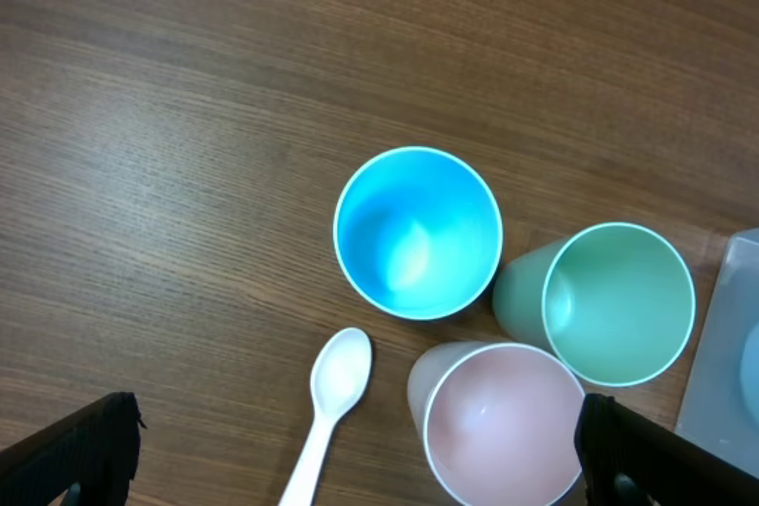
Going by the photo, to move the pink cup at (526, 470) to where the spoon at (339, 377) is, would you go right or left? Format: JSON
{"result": "left"}
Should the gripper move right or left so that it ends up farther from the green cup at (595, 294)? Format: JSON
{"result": "left"}
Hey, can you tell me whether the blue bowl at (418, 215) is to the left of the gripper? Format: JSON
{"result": false}
